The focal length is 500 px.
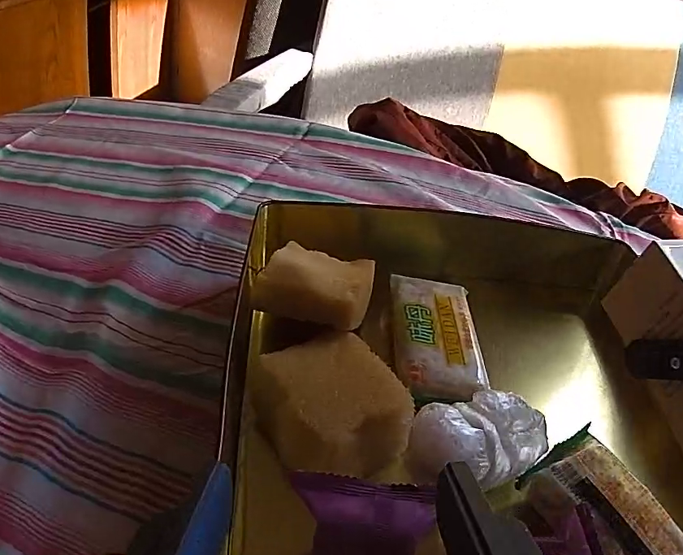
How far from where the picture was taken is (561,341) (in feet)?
1.04

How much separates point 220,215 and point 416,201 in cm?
17.4

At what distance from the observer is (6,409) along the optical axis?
0.22 metres

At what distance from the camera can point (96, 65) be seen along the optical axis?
989 mm

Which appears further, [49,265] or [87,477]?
[49,265]

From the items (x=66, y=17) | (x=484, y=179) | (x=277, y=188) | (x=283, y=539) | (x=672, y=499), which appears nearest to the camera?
(x=283, y=539)

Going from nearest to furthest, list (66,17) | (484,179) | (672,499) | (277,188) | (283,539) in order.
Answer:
(283,539) → (672,499) → (277,188) → (484,179) → (66,17)

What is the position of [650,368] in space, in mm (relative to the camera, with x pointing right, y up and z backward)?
(144, -38, -198)

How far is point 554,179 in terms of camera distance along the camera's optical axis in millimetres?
570

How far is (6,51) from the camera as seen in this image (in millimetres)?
699

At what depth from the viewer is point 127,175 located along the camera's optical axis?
43.9 centimetres

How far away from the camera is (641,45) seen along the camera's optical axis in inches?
32.81

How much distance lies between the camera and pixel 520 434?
0.679 feet

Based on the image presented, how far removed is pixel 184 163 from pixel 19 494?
13.98 inches

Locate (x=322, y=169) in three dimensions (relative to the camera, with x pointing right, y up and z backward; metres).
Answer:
(-0.018, 0.106, -0.483)

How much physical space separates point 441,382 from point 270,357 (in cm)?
8.9

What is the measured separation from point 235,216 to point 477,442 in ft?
0.90

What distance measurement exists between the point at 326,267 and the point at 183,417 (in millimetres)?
109

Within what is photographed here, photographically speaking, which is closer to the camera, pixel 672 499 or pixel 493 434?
pixel 493 434

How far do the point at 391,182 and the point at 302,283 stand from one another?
24.4 cm

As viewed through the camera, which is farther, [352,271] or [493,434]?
[352,271]

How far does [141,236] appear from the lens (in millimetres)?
356

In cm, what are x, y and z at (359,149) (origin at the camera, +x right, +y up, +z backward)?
(1.9, 13.8, -52.2)
